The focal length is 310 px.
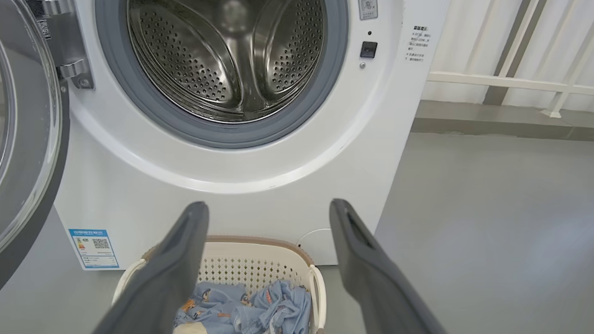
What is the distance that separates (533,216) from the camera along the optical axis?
927mm

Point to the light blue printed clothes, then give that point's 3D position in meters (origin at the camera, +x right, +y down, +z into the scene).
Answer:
(246, 330), at (-0.072, 0.236, 0.443)

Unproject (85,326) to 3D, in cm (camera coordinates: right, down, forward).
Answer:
(-36.1, 27.4, 50.1)

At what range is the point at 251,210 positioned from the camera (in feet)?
1.78

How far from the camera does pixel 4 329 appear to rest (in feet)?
1.55

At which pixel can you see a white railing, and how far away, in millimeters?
(552, 82), 1478 millimeters

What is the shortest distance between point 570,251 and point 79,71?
1.13 meters

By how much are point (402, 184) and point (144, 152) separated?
2.583ft

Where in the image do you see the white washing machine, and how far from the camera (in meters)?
(404, 125), 0.491 meters

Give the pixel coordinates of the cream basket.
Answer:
[235,252]

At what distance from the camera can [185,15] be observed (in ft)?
2.15

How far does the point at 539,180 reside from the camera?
1107mm

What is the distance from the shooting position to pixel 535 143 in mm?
1385

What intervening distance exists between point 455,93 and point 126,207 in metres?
1.62

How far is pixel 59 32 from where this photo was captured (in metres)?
0.34

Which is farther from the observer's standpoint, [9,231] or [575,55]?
[575,55]

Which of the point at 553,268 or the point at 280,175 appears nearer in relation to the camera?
the point at 280,175

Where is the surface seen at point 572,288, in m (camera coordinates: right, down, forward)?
(0.618, 0.274, 0.708)

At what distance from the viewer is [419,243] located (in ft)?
2.55

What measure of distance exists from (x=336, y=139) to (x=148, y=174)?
12.02 inches

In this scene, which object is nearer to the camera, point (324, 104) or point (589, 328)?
point (324, 104)
